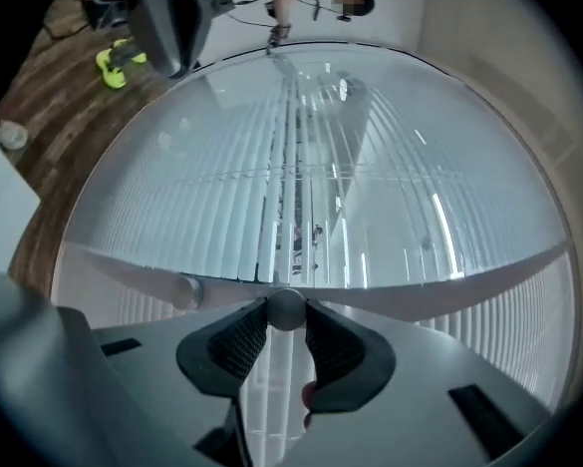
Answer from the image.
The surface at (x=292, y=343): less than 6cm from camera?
nope

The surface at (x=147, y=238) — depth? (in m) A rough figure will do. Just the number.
0.17

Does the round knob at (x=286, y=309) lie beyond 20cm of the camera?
nope

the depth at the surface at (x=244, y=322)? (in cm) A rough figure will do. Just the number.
8

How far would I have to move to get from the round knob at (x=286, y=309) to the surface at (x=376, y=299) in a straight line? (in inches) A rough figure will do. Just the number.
3

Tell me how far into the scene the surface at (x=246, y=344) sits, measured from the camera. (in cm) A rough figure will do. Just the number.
8

